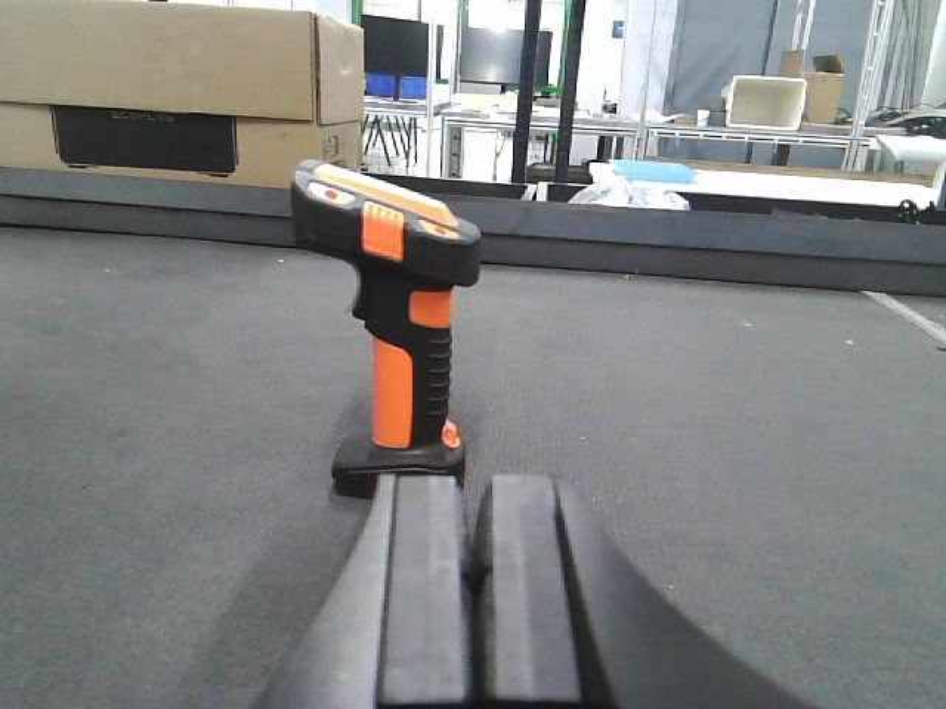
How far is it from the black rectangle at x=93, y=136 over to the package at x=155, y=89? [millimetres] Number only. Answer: 112
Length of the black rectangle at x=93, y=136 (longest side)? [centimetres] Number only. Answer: 24
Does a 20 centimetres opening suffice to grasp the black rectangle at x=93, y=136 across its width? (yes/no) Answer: yes
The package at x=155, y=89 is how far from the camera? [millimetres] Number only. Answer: 944
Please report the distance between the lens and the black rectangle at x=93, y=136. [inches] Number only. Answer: 38
